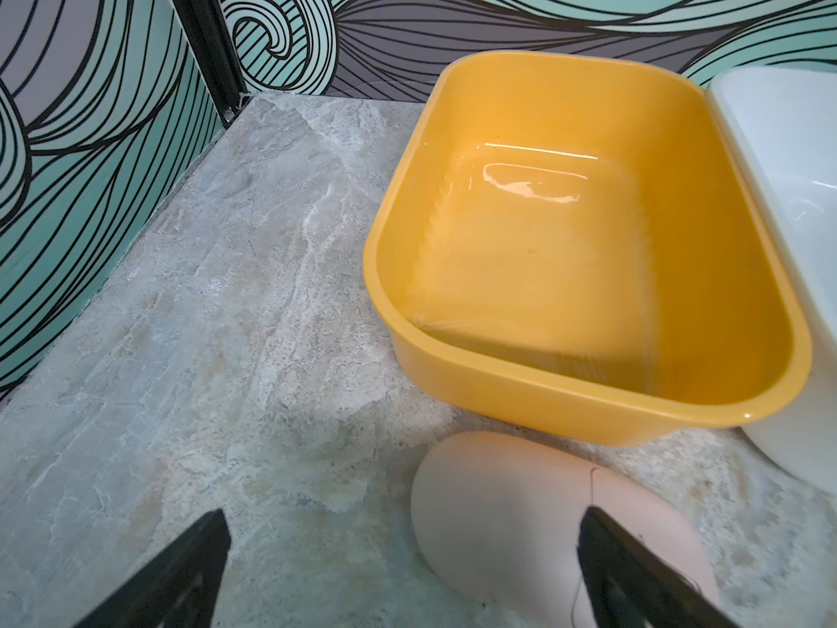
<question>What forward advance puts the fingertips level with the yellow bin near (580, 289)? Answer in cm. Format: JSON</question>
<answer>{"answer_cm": 13.3}</answer>
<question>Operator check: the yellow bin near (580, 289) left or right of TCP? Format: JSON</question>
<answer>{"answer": "right"}</answer>
